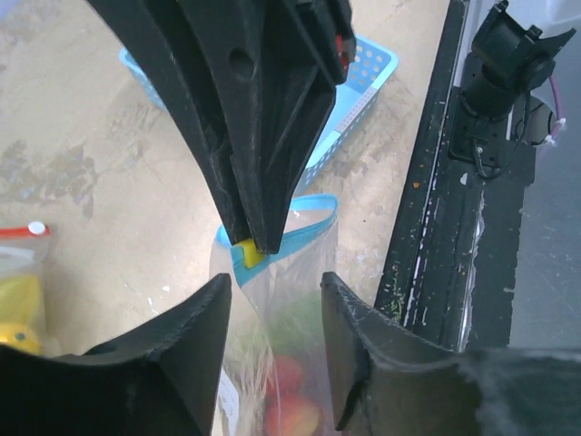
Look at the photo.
(1) distance from camera to the spot at pixel x=554, y=130?
Solution: 48 centimeters
(2) distance from camera to the spot at pixel x=310, y=139?
Solution: 16 centimeters
(3) Find out if the spot at pixel x=453, y=251 is farther than 100 centimeters from the camera
True or false?
Solution: false
(4) Guess how far the spot at pixel x=181, y=352 is from the lens.
Solution: 8 centimeters
(5) I need to know: is the spot at pixel x=268, y=237 over 7 centimeters from the camera? True or false?
Solution: true
